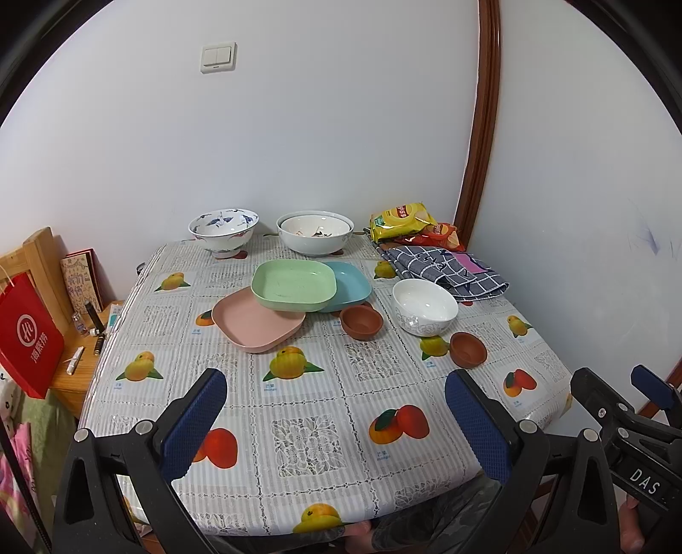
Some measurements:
The camera is separated from the blue plate at pixel (352, 288) by 53 centimetres.
The picture puts the spot at pixel (406, 314) at a depth of 40 centimetres.
The straight-line distance between the pink plate at pixel (255, 322) and the green plate at pixel (293, 284) is 10 centimetres.
